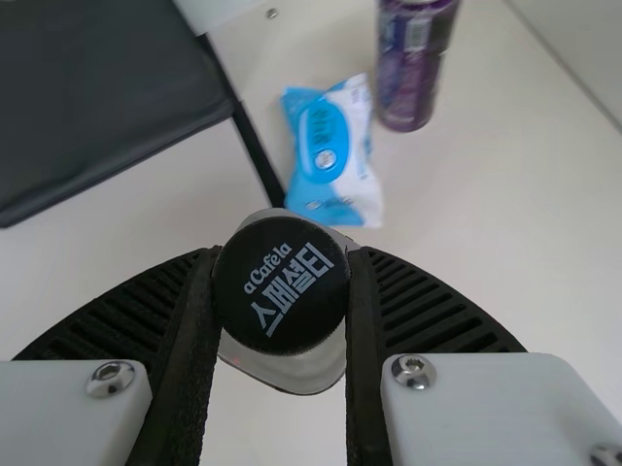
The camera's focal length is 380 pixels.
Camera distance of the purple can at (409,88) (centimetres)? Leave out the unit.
31.4
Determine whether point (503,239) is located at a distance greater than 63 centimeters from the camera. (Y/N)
N
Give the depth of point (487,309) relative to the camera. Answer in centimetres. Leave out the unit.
31.9
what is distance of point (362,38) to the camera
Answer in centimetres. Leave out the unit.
42.2
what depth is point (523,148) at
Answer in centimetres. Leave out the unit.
35.6
